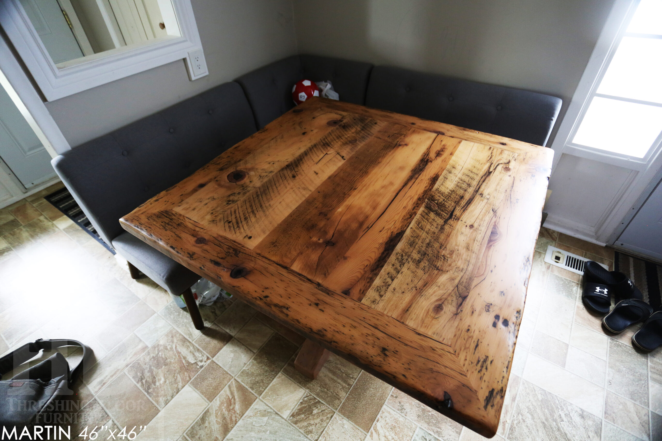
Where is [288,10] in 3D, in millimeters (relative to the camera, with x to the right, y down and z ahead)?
(-295, -1472, 2260)

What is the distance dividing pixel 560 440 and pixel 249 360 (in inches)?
52.6

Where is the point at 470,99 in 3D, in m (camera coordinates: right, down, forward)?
(0.80, -0.69, 1.84)

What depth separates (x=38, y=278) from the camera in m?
1.92

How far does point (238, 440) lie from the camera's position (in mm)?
1286

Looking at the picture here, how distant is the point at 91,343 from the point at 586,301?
8.39 feet

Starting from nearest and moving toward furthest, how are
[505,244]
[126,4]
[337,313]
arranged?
[337,313]
[505,244]
[126,4]

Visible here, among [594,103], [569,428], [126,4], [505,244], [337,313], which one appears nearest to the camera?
[337,313]

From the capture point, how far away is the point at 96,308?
1766mm

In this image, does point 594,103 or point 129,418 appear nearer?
point 129,418

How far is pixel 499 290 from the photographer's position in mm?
861

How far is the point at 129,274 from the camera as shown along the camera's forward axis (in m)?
1.93

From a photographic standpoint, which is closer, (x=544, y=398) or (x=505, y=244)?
(x=505, y=244)

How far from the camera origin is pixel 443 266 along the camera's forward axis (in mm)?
917

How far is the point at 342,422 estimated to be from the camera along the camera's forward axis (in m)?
1.33

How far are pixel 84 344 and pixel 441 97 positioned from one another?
2.32 meters

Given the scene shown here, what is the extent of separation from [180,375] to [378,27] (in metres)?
2.22

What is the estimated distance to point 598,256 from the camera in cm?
196

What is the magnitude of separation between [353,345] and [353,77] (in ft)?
6.15

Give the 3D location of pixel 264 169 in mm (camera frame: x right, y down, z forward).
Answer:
(-266, -207, 1295)

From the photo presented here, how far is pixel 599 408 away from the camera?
1.36m

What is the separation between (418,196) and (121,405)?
1518mm

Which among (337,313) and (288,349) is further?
(288,349)
